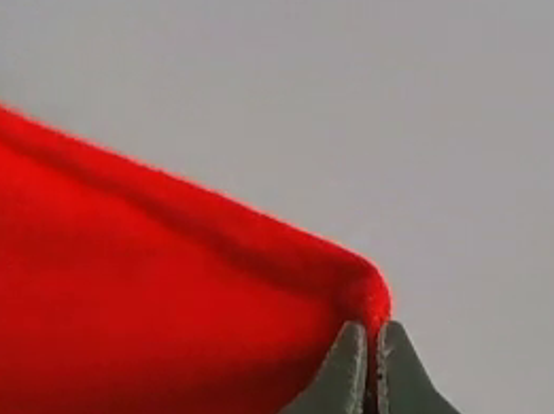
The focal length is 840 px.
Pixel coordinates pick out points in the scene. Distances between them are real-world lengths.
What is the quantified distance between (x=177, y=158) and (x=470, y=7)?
0.32 meters

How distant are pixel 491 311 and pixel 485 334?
2.8 centimetres

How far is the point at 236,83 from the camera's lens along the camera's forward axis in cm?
77.6

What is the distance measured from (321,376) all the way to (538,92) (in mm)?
603

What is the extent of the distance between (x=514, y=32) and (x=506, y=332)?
0.28 metres

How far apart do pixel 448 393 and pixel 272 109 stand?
33.3 cm

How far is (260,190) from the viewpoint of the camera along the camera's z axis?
0.81 meters

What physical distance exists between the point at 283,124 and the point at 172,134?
118 mm

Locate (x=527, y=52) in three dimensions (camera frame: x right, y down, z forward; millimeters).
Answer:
(202, -125, 659)

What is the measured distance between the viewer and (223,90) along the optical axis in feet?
2.57

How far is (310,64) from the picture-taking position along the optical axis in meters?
0.74

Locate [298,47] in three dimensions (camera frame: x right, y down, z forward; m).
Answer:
(0.020, -0.139, 0.737)

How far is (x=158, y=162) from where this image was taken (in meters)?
0.85

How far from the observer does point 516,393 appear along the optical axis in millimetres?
794

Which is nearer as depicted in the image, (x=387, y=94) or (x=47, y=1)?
(x=387, y=94)

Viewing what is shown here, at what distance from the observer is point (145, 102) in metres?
0.82

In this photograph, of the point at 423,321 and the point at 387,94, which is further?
the point at 423,321

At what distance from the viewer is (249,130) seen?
790mm

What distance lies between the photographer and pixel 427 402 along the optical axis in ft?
0.33

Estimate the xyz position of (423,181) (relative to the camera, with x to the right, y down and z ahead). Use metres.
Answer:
(0.132, -0.023, 0.741)
